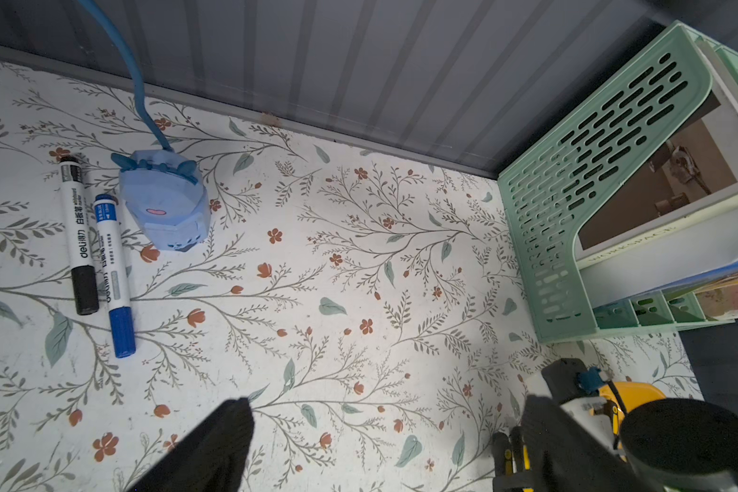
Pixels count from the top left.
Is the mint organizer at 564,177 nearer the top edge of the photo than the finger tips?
yes

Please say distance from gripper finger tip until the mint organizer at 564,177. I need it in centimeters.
roughly 42 centimeters

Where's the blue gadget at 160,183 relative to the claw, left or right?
left

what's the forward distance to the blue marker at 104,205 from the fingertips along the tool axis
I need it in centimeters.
roughly 21 centimeters

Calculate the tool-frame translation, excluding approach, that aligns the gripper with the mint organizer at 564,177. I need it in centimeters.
24 centimeters right, 4 centimeters down

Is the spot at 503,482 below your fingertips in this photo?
yes

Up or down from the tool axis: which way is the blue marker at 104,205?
down

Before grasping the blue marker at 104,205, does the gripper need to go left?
yes

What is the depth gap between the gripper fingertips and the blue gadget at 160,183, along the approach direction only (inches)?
roughly 7 inches

